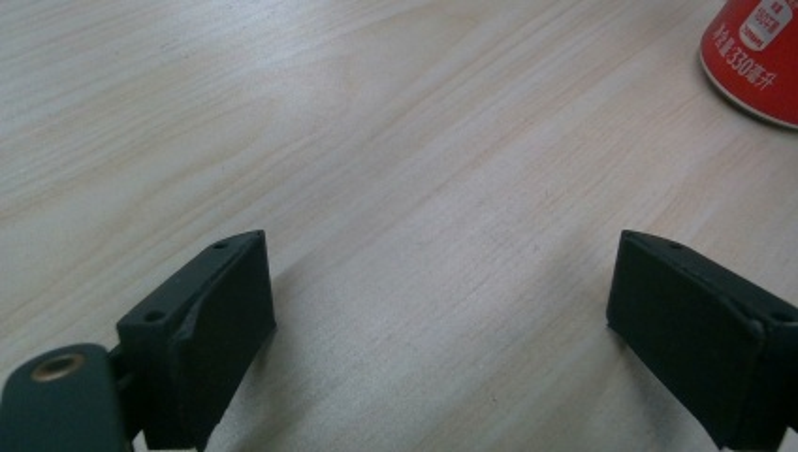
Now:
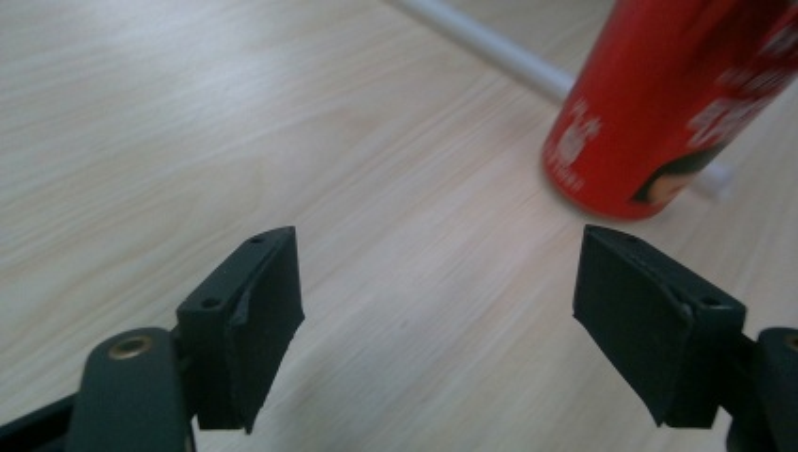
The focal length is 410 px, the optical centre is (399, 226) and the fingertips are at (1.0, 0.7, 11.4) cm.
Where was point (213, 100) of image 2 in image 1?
out of view
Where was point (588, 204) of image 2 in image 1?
[768, 112]
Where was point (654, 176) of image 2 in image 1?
out of view
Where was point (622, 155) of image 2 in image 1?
out of view
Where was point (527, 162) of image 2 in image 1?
[679, 60]
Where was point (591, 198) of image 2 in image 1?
[778, 104]
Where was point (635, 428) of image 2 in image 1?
out of view
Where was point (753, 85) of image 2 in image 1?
out of view
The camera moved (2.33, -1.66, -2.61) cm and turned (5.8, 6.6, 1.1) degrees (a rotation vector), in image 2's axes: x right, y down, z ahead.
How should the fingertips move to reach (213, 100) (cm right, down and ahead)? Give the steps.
In image 1: out of view, so can't triangulate
Depth ≈ 19.3 cm
Right of the camera = (x − centre x) × depth ÷ focal length = (213 − 399) × 19.3 ÷ 410 = -8.8 cm
Down from the camera = (y − centre y) × depth ÷ focal length = (100 − 226) × 19.3 ÷ 410 = -5.9 cm
Offset = (right, down, depth) − fingertips = (-8.8, -5.9, 19.3) − (1.0, 0.7, 11.4) = (-9.8, -6.6, 7.9) cm
Would the fingertips close on that exact spot? no
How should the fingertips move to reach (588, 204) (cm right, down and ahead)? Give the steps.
In image 1: (768, 112)
Lens distortion: small
Without the rotation = (768, 112) rotated by (-5.8, -6.6, -1.1) degrees = (682, 158)
Shift in x = 682 − 588 = 94 px
Pixels from centre = 682 − 399 = 283 px
Depth = (focal length × move right − pixels from centre × move ahead) ÷ shift = (410 × 2.33 − 283 × (-2.61)) ÷ 94 = (955.3 − (-738.63)) ÷ 94 = 1693.93 ÷ 94 = 18.0 cm
Right of the camera = (x − centre x) × depth ÷ focal length = (588 − 399) × 18.0 ÷ 410 = 8.3 cm
Down from the camera = (y − centre y) × depth ÷ focal length = (204 − 226) × 18.0 ÷ 410 = -1.0 cm
Offset = (right, down, depth) − fingertips = (8.3, -1.0, 18.0) − (1.0, 0.7, 11.4) = (7.3, -1.7, 6.6) cm
Would the fingertips close on that exact spot? no
